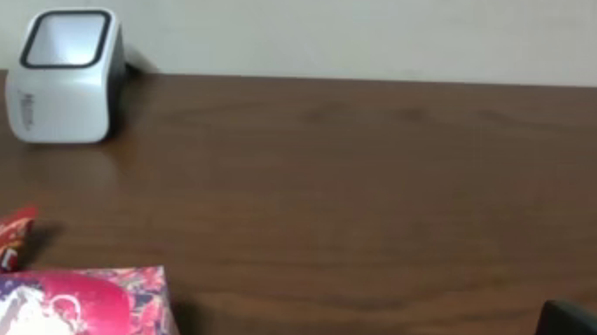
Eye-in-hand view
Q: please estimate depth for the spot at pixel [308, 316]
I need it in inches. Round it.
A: 13 inches
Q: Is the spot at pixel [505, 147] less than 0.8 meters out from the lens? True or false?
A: true
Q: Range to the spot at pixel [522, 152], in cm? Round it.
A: 49 centimeters
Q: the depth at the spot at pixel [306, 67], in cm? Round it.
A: 60 centimeters
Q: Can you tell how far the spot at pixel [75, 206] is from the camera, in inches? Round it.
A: 16 inches
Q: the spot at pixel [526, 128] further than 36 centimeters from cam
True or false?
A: true
